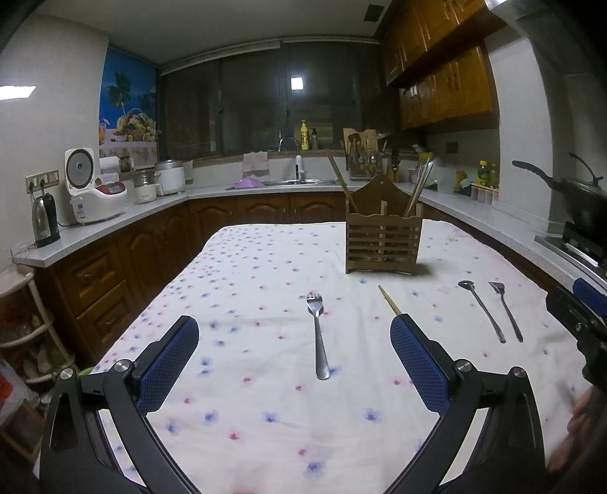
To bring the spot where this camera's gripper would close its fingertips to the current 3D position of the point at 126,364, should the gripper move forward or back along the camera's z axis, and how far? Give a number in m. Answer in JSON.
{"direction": "back", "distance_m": 0.071}

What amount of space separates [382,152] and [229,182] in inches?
52.14

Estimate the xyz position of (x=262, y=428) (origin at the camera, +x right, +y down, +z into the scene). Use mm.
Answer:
(-26, 160, 164)

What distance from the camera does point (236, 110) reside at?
191.4cm

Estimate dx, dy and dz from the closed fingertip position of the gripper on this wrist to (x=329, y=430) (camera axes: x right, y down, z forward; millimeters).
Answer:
(34, 124, 29)

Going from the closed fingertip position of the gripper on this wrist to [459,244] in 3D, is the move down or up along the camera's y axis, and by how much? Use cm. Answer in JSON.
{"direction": "up", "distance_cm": 4.8}

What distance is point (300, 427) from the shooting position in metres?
0.165

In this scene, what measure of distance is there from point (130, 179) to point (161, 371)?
6.204 feet

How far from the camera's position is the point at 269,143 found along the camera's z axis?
1986 millimetres

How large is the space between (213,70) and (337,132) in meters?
1.417

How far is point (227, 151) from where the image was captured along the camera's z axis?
204.8 cm

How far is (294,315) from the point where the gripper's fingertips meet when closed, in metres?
0.203

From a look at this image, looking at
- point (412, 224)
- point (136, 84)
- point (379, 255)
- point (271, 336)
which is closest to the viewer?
point (271, 336)

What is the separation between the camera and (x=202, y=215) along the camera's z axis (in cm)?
152.6

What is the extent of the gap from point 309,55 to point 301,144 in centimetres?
96.9

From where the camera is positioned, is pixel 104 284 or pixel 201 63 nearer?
pixel 104 284

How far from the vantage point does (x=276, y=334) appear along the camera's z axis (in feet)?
0.953

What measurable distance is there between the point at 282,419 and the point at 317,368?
2.92 inches

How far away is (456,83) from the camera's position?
2.601 feet

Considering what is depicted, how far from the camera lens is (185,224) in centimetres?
149.5

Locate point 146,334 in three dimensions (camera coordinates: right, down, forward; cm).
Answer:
(-21.2, 12.4, 27.7)

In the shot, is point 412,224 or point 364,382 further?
point 412,224

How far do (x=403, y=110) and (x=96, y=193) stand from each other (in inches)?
89.91

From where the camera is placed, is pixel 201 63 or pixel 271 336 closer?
pixel 271 336

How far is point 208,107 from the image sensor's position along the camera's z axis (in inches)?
74.96

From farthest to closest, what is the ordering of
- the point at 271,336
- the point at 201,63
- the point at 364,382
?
the point at 201,63 > the point at 271,336 > the point at 364,382

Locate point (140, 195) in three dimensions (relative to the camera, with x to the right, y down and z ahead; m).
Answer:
(-1.034, -0.369, 1.324)
